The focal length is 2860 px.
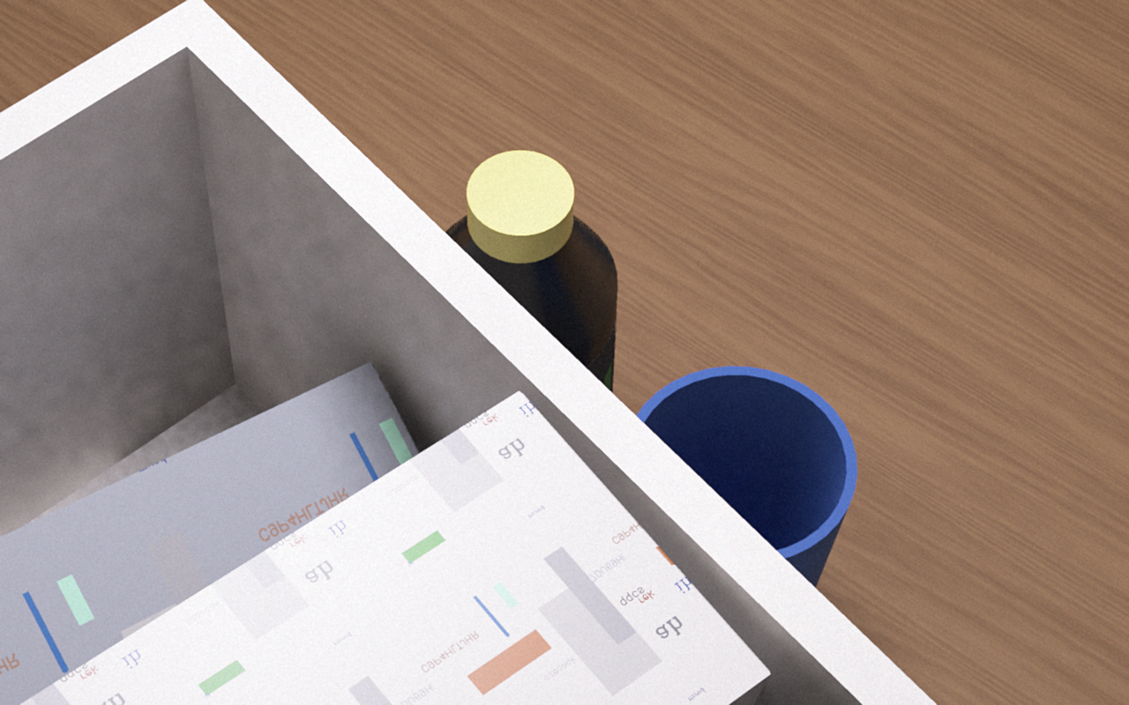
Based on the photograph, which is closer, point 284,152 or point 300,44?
point 284,152

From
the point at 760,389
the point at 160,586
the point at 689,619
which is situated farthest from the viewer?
the point at 760,389

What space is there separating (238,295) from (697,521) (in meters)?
0.223

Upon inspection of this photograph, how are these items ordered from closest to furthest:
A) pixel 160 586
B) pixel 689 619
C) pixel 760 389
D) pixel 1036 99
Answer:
pixel 689 619 < pixel 160 586 < pixel 760 389 < pixel 1036 99

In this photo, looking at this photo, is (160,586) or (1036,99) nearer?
(160,586)

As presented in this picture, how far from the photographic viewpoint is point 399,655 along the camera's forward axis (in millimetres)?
673

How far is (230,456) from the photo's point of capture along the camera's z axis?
768mm

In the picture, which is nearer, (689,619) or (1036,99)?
(689,619)

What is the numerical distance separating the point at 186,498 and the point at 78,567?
36mm

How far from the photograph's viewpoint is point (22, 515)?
0.888 metres

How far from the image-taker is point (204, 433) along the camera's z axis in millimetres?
913

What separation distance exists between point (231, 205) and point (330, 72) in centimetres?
18.1

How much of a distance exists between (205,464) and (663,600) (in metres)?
0.142

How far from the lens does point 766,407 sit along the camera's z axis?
0.829m

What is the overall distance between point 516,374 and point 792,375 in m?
0.220

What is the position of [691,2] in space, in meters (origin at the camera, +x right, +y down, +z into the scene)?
(0.046, -0.126, 1.024)

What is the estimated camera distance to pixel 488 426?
0.711 metres

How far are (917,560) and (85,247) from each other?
0.276 m

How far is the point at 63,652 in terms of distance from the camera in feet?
2.396

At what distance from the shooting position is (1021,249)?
96.3cm

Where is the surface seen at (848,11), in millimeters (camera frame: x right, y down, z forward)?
(101, -122, 1022)

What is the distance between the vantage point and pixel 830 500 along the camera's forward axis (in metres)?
0.822

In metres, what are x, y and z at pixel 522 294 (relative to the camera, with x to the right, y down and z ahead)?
(-0.012, -0.016, 0.809)
